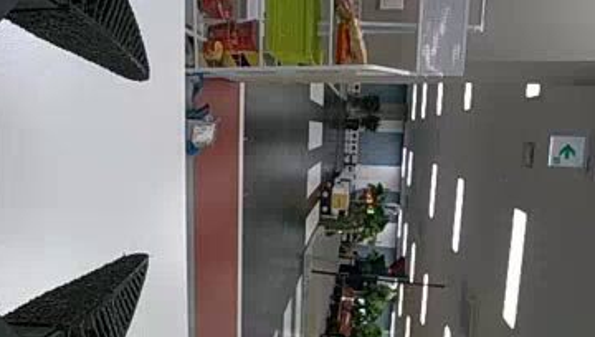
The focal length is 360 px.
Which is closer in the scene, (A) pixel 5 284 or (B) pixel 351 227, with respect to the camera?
(A) pixel 5 284

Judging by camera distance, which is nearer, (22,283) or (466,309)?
(22,283)

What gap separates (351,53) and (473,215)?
193.42 inches

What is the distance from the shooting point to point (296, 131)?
551.3cm

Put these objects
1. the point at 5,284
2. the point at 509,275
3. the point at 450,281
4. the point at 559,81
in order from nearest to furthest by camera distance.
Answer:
the point at 5,284 → the point at 559,81 → the point at 509,275 → the point at 450,281

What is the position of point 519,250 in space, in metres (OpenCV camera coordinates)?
(2.334, 0.860, 3.785)

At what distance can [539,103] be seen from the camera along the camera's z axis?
139.10 inches

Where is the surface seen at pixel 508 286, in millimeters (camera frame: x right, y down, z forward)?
(2311, 1298, 3951)

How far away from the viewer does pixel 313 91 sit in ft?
22.24

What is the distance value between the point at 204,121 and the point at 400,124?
9.84 meters

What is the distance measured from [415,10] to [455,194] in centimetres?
532.6

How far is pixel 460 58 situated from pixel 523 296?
10.680ft

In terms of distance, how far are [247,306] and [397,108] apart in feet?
29.38

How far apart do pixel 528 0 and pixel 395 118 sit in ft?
31.46

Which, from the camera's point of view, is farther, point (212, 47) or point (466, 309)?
point (466, 309)

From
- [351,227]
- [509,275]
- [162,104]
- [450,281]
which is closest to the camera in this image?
[162,104]

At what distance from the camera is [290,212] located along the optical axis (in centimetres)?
536.5

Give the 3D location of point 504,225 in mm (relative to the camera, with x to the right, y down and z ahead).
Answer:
(2453, 675, 4263)

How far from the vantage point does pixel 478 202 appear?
529.8 cm

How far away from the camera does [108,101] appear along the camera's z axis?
366 millimetres

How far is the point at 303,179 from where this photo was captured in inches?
245.92

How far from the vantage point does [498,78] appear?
236.3cm

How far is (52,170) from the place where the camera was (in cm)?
30.3
